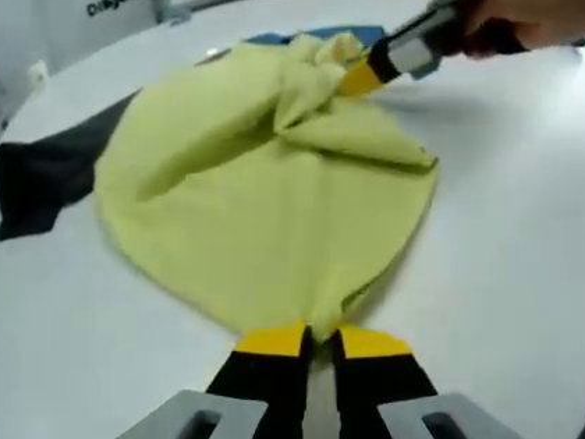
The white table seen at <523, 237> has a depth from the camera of 6 inches.
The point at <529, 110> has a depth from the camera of 9 inches.
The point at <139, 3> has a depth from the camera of 69 inches.
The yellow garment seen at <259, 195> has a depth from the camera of 7 inches.
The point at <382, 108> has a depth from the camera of 10 inches.
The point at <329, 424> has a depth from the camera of 4 inches.
